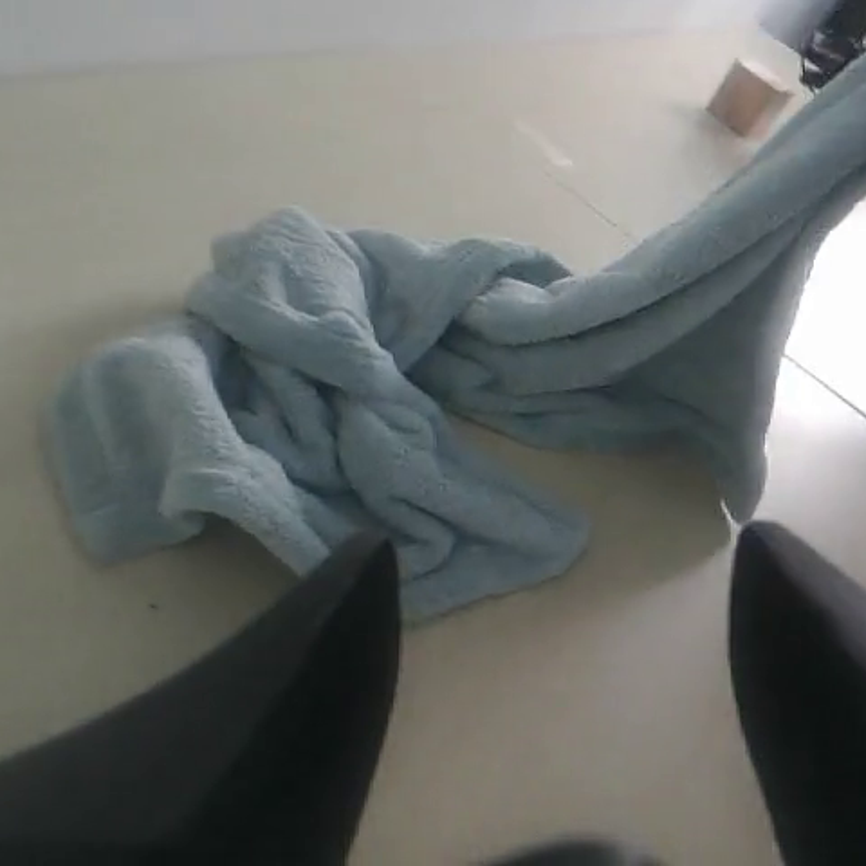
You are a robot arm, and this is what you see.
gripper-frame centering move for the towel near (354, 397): left: 10.6 cm, down: 8.3 cm
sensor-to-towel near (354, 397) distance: 43.5 cm
